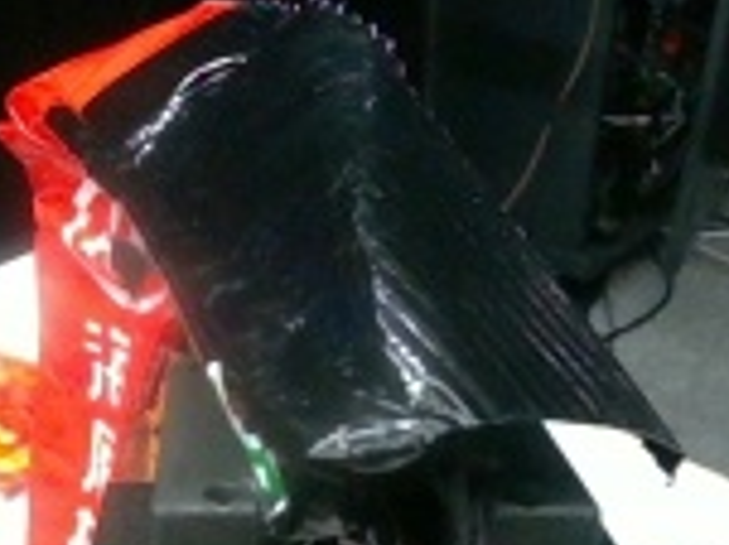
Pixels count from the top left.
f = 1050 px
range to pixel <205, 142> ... 0.12m
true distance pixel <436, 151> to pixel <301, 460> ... 0.05m
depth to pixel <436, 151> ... 0.12m
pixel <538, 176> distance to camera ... 1.71m
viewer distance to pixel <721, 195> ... 2.23m
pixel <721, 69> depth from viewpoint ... 1.60m
